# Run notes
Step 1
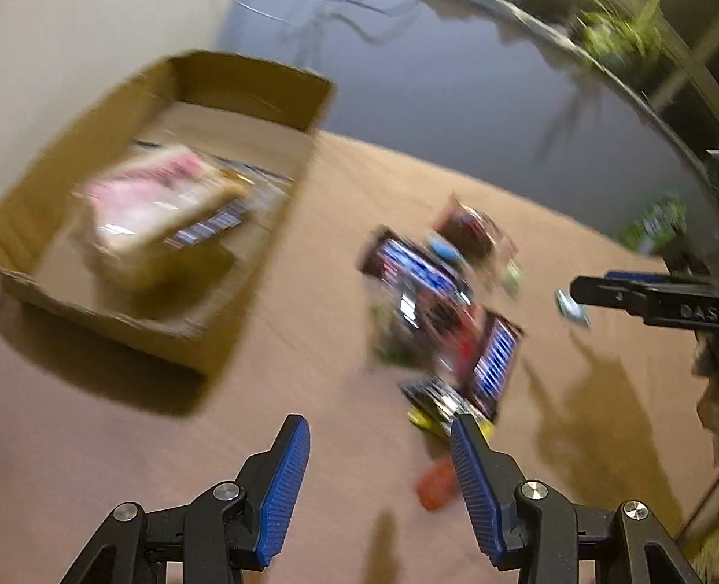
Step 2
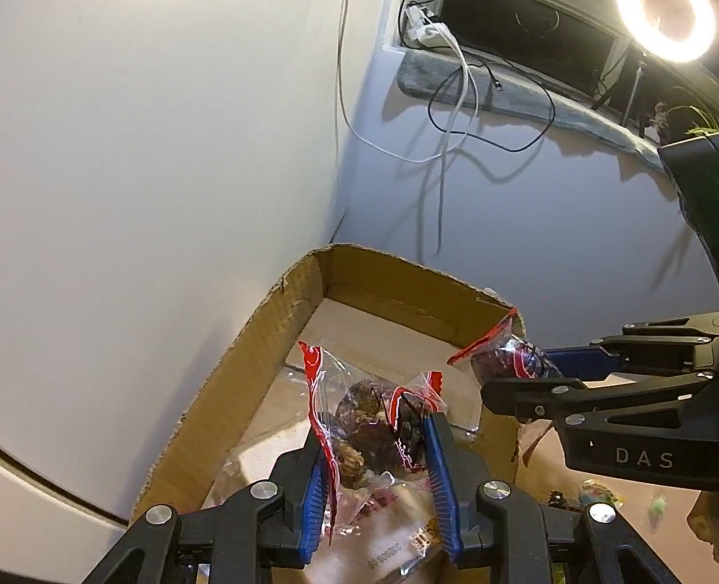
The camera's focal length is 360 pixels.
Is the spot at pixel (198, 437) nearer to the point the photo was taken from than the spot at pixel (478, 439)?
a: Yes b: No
a
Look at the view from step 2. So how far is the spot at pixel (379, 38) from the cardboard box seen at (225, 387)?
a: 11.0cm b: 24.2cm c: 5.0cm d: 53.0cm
d
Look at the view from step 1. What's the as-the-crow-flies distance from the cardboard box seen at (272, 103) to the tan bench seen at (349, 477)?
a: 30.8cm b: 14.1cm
a
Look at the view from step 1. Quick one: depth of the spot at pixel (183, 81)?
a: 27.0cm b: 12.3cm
a
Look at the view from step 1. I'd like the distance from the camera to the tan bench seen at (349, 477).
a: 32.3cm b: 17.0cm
b
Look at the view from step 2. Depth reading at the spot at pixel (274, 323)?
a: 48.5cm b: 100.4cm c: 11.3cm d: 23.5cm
d
